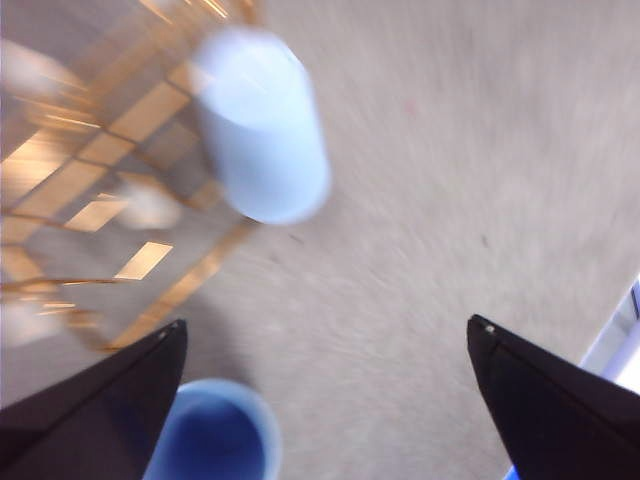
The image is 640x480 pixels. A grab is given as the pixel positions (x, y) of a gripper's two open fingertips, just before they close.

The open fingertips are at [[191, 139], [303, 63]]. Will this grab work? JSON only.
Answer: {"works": true}

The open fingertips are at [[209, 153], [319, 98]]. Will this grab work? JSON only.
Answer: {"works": true}

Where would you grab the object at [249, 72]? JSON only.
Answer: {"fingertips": [[210, 161], [321, 92]]}

